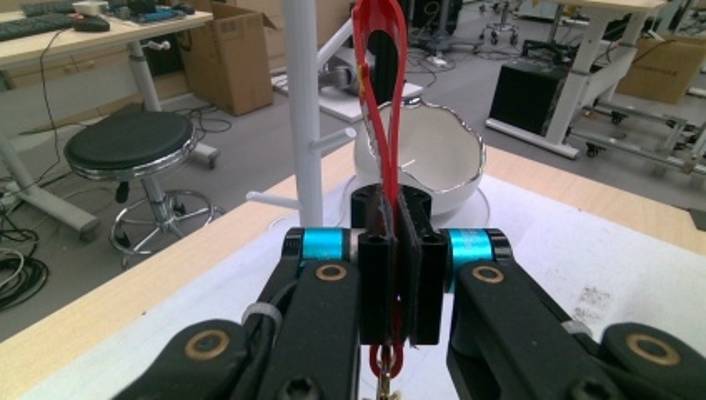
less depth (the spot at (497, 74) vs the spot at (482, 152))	the spot at (482, 152)
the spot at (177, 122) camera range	3.4ft
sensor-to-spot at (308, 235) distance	0.3ft
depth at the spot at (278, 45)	8.6ft
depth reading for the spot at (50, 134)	5.5ft
